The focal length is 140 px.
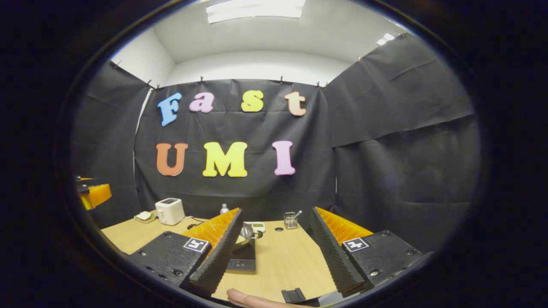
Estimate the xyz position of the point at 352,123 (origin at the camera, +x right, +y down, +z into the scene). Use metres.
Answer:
(0.577, -0.286, 0.888)

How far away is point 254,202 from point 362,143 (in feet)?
3.080

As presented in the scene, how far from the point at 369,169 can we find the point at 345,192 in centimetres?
30.8

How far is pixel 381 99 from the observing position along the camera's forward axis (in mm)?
589

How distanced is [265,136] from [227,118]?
40.6cm

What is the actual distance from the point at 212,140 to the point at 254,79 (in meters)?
0.896

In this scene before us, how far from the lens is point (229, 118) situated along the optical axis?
1.138m

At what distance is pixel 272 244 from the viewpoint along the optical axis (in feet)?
1.787

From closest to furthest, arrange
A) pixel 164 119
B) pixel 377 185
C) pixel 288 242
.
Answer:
pixel 288 242 → pixel 377 185 → pixel 164 119

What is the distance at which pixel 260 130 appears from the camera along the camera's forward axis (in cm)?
115.5

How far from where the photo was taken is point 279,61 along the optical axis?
1413 mm

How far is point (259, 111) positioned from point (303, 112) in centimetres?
41.7

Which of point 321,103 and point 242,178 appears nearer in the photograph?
point 242,178

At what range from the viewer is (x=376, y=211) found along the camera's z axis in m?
0.612

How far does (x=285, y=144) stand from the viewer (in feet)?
3.698

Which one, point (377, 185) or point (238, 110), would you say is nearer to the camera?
point (377, 185)

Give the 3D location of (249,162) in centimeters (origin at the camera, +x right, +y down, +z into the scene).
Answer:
(-21.1, 4.9, 108.7)

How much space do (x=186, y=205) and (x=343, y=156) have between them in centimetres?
135.8

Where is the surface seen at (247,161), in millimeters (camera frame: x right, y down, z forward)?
(-229, 30, 1088)

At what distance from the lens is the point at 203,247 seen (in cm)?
6.2

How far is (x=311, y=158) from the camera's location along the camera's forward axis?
112.2 centimetres

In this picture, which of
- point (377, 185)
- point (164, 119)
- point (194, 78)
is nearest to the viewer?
point (377, 185)

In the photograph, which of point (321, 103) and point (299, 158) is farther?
point (321, 103)
